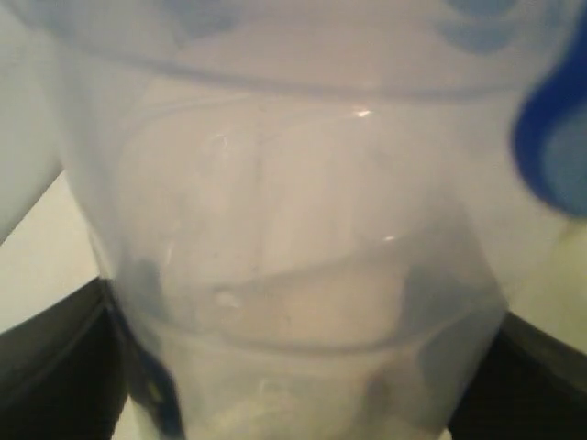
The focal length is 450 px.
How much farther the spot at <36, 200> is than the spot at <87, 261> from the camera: 15.4cm.
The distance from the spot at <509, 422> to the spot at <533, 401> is 0.9cm.
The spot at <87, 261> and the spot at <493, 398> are 32.0cm apart.
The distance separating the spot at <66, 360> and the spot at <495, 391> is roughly 7.5cm.
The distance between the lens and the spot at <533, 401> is 7.4cm.
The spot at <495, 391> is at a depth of 8.4cm.
